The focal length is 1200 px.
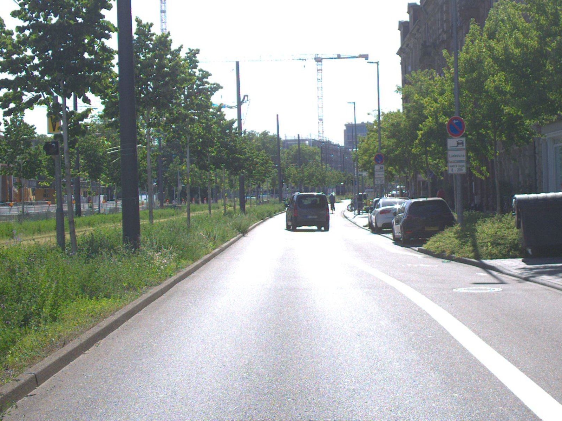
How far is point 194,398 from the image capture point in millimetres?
9163

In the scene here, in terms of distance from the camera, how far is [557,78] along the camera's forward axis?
28939mm

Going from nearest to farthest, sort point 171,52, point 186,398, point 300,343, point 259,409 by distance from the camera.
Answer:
point 259,409, point 186,398, point 300,343, point 171,52

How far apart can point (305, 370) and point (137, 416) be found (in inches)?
97.4

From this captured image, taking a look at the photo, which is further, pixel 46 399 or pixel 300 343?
pixel 300 343

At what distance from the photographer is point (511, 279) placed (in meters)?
22.3

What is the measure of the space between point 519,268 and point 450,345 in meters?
12.4

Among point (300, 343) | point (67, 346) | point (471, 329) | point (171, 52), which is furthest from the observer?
point (171, 52)

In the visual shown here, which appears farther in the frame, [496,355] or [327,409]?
[496,355]

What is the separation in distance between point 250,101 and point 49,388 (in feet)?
212

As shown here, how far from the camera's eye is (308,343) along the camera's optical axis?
41.4 feet

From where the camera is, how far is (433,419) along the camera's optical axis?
8.31 metres

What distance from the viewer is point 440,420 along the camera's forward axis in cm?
842

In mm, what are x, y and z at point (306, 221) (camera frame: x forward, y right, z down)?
(56661, 1212, 531)

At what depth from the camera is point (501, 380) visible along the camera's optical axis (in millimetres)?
10033

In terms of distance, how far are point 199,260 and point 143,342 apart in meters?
14.0

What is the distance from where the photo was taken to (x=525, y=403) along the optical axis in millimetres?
8895

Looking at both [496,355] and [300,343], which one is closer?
[496,355]

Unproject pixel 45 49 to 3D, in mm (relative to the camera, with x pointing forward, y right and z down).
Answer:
(19506, -3802, -2591)

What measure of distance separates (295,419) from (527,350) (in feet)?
13.6

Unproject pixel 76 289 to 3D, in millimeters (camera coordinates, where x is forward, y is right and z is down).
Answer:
(14080, -2385, 923)

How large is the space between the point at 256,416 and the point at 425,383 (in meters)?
2.05

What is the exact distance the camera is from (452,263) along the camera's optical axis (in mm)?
28001
